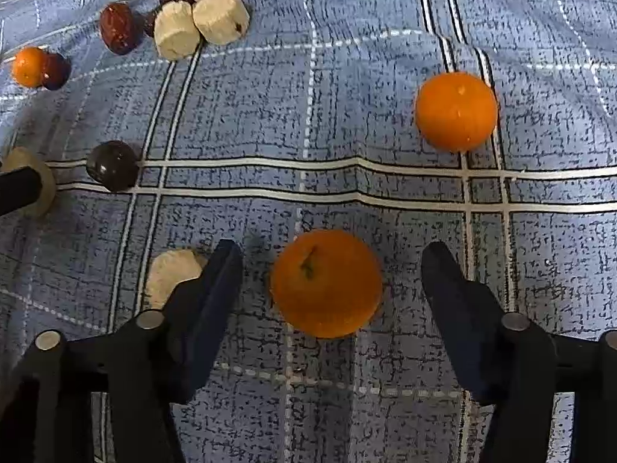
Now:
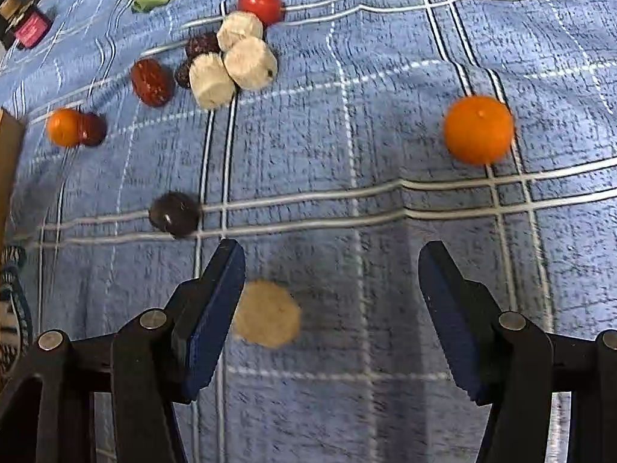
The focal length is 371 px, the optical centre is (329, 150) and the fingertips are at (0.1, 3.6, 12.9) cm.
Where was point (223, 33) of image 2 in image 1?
out of view
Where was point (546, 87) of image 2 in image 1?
[541, 77]
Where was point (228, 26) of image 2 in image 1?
out of view
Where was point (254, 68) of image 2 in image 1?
[221, 19]
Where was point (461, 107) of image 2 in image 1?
[440, 83]
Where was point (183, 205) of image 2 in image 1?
[121, 155]
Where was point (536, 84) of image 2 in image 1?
[529, 72]
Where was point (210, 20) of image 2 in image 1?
out of view
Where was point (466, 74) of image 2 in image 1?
[451, 50]
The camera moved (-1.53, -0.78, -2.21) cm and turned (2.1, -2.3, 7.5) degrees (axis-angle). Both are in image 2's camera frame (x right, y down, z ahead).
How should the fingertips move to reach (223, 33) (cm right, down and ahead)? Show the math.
Same point in image 1: out of view, so can't triangulate
Depth ≈ 22.8 cm
Right of the camera ≈ -7.0 cm
Down from the camera ≈ -7.7 cm
From the fingertips = (right, down, depth) − fingertips = (-7.0, -7.7, 22.8) − (0.1, 3.6, 12.9) = (-7.1, -11.3, 9.9) cm
Is that point where the fingertips would close? no
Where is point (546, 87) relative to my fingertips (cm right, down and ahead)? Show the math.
Same point in image 1: (541, 77)
Lens distortion: too large to triangulate
Depth ≈ 16.1 cm
Right of the camera ≈ 10.9 cm
Down from the camera ≈ -3.2 cm
From the fingertips = (right, down, depth) − fingertips = (10.9, -3.2, 16.1) − (0.1, 3.6, 12.9) = (10.8, -6.8, 3.2) cm
Is that point where the fingertips would close? no
